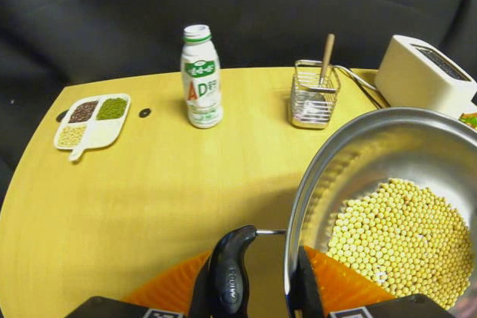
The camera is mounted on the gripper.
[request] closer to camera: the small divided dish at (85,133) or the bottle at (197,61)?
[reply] The bottle.
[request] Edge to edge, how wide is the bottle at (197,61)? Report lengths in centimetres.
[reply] 5.9 cm.
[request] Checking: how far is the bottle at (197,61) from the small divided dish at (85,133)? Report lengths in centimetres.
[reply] 27.4 cm.
